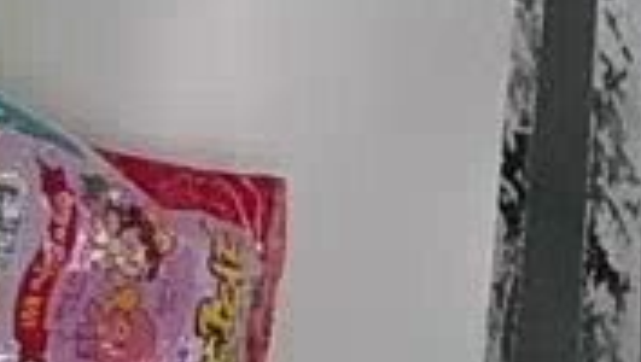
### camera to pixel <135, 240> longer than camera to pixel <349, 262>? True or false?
False.

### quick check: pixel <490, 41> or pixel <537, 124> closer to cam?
Pixel <490, 41>.

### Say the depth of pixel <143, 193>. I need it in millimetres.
317 mm.

